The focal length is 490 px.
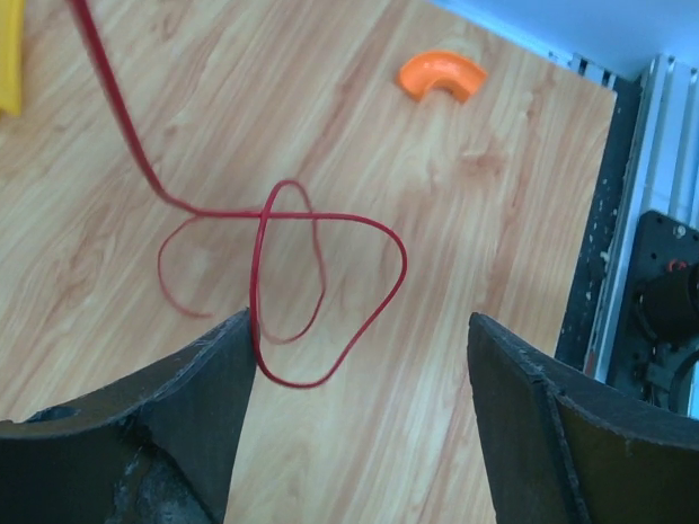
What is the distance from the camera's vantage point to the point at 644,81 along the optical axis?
546mm

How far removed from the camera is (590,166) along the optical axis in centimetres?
47.3

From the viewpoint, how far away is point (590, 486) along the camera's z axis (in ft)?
0.23

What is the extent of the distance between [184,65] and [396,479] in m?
0.38

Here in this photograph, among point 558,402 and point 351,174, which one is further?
point 351,174

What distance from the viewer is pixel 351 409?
1.181 ft

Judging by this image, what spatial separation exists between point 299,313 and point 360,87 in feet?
0.73

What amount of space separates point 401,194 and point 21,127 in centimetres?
30.8

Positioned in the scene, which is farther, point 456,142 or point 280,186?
point 456,142

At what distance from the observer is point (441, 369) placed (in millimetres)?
381

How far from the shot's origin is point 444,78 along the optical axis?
456 mm

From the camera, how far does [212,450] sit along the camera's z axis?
10.6 cm

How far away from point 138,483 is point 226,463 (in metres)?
0.05

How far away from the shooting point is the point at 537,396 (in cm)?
8.9

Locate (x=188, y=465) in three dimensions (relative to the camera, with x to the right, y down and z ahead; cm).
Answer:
(-3.0, 3.8, 9.1)

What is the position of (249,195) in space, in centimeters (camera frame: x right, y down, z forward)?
(-8.1, -5.4, 40.1)

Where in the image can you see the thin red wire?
(259, 273)

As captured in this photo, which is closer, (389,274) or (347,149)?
(389,274)
